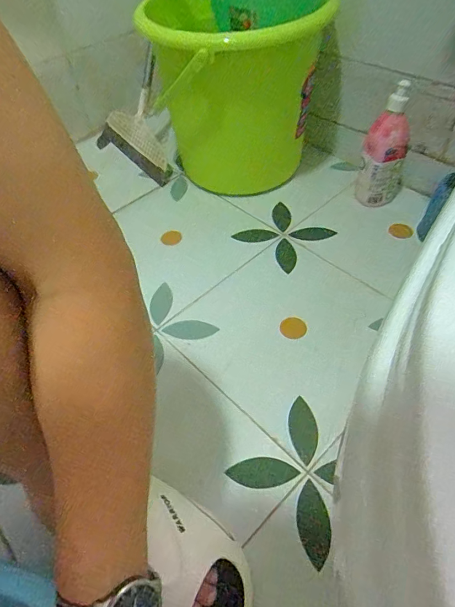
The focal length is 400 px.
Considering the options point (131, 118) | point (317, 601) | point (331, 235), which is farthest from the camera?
point (131, 118)

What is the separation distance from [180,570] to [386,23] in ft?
2.321

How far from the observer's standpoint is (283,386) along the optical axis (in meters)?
0.563

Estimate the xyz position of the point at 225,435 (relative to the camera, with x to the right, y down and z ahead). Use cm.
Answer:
(-0.2, 17.1, 52.3)

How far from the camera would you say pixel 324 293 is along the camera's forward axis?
66.4 centimetres

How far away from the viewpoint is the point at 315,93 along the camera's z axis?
77.5 cm

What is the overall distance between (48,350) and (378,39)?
65.1 cm

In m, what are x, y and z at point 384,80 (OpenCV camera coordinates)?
(0.280, -0.398, 0.720)

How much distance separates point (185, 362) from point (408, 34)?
1.842 feet

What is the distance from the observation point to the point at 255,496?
1.562ft

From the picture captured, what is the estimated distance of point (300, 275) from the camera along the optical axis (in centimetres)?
69.7

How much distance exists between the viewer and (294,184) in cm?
82.0

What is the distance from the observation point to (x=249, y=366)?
59.0 cm

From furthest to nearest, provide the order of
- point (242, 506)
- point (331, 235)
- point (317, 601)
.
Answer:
point (331, 235), point (242, 506), point (317, 601)

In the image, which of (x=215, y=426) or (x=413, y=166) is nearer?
(x=215, y=426)

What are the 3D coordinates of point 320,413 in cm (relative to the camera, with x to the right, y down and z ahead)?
(12.2, 14.5, 53.1)

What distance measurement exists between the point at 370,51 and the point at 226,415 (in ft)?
2.011

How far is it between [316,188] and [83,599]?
76.2cm

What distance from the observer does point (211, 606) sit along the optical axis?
386mm

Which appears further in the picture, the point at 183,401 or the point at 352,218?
the point at 352,218

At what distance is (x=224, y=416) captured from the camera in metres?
0.538

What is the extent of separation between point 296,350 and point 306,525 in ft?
0.762

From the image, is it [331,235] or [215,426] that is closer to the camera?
[215,426]
